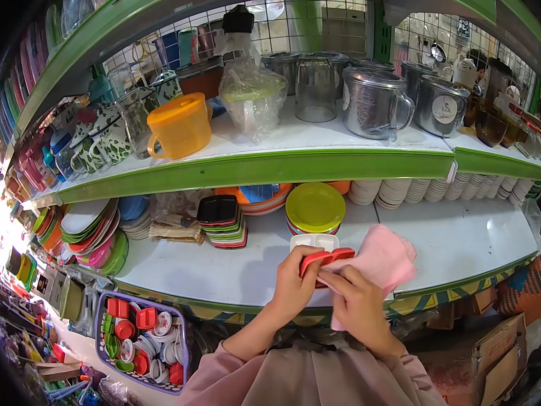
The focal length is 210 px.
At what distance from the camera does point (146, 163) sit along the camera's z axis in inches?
11.41

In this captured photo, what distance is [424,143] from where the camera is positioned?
0.742ft

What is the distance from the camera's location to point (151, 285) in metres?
0.541

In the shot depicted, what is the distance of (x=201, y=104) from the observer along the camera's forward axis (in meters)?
0.243

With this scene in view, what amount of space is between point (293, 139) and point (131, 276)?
67.8cm

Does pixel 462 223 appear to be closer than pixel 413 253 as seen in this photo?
No

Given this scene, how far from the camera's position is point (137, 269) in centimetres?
58.0

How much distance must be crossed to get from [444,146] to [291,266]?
29.5 centimetres

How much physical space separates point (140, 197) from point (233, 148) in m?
0.455

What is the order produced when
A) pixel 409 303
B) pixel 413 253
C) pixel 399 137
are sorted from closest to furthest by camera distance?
pixel 399 137 < pixel 413 253 < pixel 409 303

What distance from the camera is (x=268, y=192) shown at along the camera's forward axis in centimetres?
63.8

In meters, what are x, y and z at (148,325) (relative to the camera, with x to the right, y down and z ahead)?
(-0.440, 0.425, 0.545)

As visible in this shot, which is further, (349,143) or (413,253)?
(413,253)

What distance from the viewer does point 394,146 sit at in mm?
228

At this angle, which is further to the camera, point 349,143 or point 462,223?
point 462,223

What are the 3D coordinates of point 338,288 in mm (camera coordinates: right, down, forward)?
(95, 121, 264)

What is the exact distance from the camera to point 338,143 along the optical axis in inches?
9.51

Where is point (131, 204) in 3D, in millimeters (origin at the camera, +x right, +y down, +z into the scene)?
(-426, 4, 534)

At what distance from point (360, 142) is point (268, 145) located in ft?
0.390

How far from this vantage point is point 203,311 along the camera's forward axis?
575mm

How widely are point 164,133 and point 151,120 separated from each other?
0.028 m

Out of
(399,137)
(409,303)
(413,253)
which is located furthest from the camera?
(409,303)

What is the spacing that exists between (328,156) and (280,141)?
0.068m
